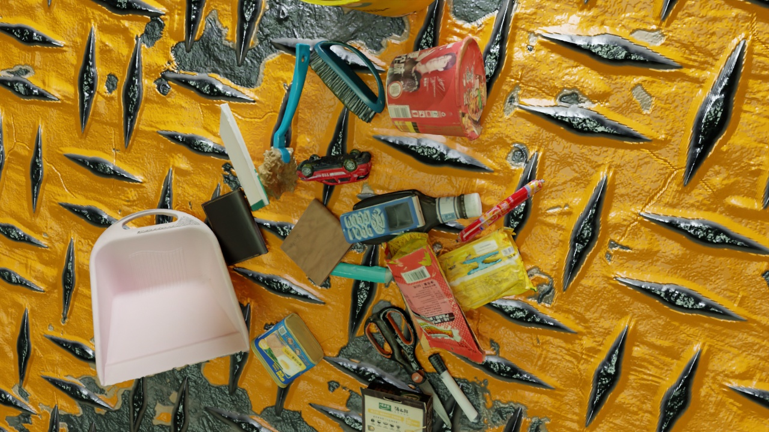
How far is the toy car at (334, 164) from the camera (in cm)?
86.7
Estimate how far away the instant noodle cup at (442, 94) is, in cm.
76.2
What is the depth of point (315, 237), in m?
0.91
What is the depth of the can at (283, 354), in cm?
95.8
